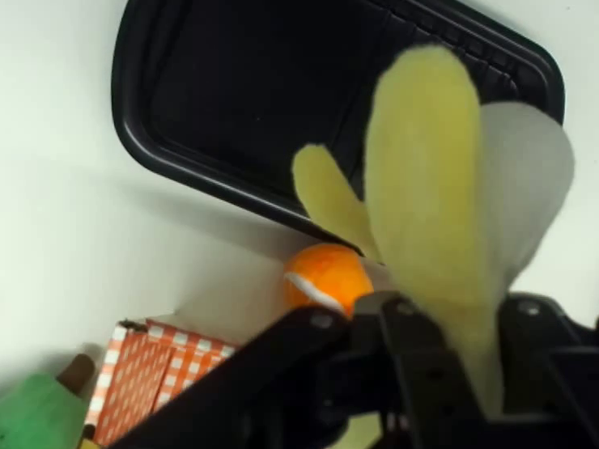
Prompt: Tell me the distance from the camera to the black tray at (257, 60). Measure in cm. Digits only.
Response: 33.6

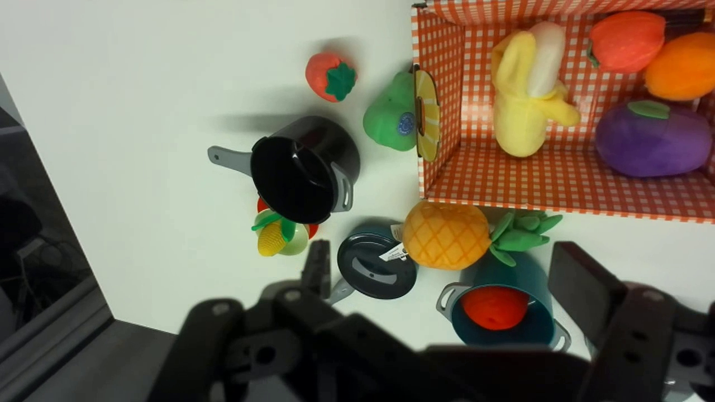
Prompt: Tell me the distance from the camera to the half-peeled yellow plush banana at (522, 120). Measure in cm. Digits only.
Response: 37.3

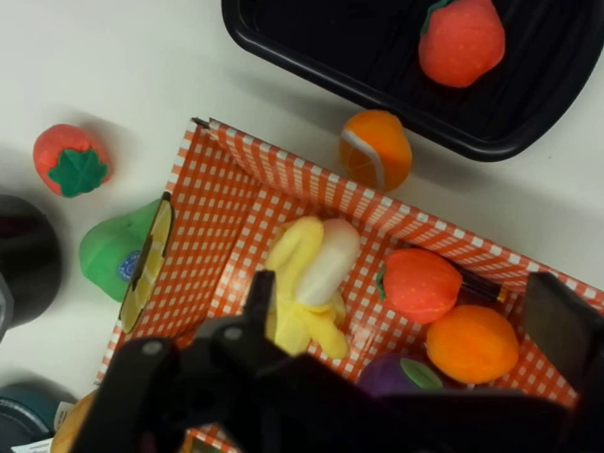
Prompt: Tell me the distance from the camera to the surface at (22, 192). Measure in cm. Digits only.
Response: 40.1

